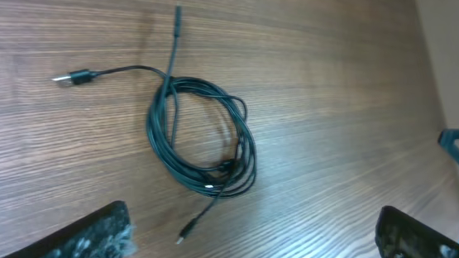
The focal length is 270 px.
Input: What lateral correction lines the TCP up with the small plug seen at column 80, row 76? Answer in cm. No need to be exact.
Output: About 16 cm left, I think.
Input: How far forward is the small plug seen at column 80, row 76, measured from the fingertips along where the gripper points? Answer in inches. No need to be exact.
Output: That'd be 6 in.
